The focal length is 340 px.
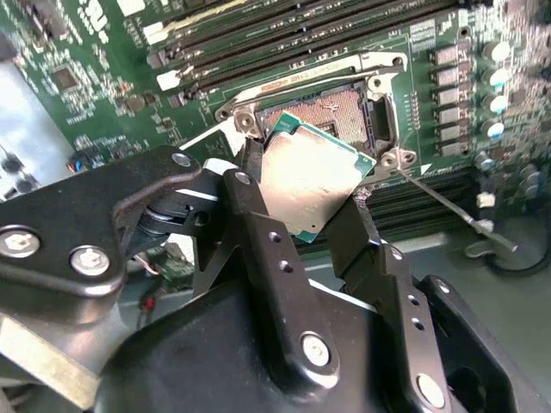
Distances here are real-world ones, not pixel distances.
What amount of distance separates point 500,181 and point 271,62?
15.1 cm

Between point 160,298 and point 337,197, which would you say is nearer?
point 337,197

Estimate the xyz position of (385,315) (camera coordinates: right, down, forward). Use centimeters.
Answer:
(2.9, 2.9, 8.9)

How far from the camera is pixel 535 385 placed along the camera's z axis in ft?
0.49

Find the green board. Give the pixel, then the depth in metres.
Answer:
(86, 52), 0.172 metres

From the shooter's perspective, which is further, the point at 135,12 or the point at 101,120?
the point at 101,120

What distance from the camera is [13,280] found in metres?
0.05

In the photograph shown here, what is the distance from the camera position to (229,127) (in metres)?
0.18

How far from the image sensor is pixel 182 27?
159 millimetres

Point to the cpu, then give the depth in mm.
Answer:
[310,181], 146 mm

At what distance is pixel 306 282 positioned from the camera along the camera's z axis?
0.08 m

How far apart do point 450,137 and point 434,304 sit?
0.11 metres

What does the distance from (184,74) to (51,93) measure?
0.265ft

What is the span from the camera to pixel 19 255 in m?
0.05

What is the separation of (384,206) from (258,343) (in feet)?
0.56

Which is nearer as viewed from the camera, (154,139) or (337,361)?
(337,361)

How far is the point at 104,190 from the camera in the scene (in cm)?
7.7

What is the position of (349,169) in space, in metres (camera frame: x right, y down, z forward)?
(0.032, -0.015, 0.145)

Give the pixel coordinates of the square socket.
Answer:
(331,111)

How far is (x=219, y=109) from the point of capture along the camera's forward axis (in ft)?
0.60
